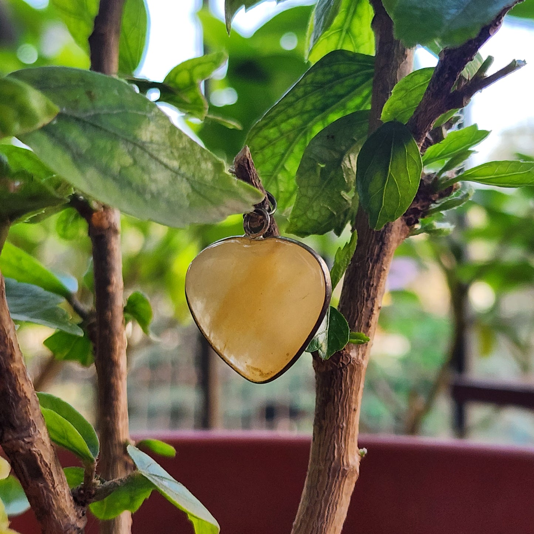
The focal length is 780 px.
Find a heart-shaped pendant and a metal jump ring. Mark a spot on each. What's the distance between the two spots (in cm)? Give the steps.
Heart-shaped pendant: pixel (258, 302), depth ≈ 13.8 cm
Metal jump ring: pixel (264, 224), depth ≈ 14.2 cm
Difference in the image plane ≈ 1.4 cm
Depth difference = 14.2 - 13.8 = 0.4 cm
Straight-line distance = √(difference in the image plane² + depth difference²) = √(1.4² + 0.4²) = 1.5 cm
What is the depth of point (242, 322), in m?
0.139
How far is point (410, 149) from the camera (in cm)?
13.0
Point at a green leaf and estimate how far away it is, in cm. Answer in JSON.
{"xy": [131, 152], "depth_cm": 10.8}
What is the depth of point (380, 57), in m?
0.147
